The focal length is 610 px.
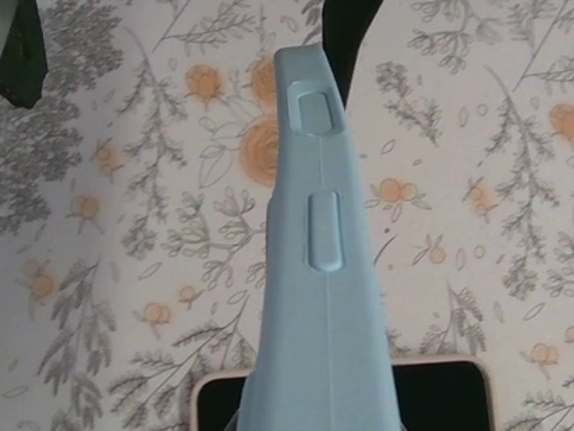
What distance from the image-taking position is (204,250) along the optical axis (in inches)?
12.65

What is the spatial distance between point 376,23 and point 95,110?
0.540 ft

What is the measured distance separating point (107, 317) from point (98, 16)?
168mm

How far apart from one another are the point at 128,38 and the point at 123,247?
0.118m

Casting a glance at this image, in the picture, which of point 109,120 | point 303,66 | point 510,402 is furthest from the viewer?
point 109,120

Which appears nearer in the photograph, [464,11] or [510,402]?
[510,402]

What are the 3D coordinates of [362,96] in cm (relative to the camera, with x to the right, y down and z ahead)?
(4.2, -6.6, 33.3)

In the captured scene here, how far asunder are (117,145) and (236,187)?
0.069 metres

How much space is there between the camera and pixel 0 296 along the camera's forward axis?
31.9cm

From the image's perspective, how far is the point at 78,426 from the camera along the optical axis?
30.7cm

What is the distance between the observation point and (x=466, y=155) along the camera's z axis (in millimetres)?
328

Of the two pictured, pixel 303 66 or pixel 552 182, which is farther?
pixel 552 182

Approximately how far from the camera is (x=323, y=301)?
7.1 cm

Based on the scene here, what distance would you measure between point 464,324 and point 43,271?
8.78 inches

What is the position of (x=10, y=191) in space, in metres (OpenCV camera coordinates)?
(-0.149, -0.013, 0.327)

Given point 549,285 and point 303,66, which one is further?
point 549,285

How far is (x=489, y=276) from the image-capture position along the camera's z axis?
31.7cm

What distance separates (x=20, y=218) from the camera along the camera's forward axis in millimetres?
325

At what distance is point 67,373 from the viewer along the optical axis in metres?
0.312

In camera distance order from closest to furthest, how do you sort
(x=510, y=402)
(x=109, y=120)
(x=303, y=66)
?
1. (x=303, y=66)
2. (x=510, y=402)
3. (x=109, y=120)

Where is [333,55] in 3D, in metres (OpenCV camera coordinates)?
(0.011, -0.039, 0.147)

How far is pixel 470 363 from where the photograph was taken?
30.0 centimetres

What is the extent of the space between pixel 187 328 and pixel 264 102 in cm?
12.9
